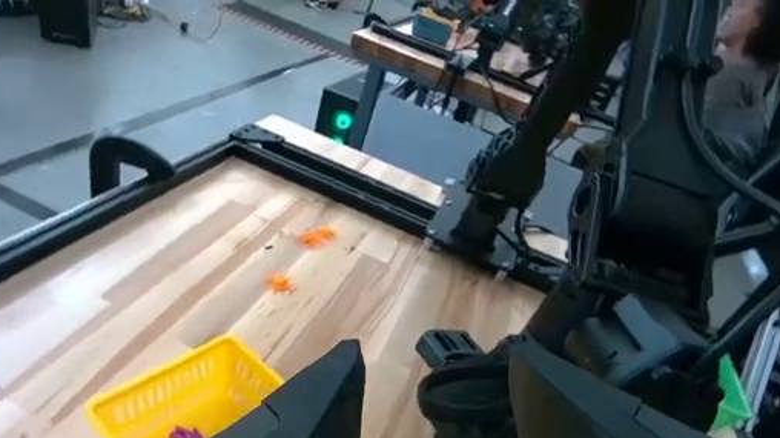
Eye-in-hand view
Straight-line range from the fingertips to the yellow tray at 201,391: 31.9 centimetres.
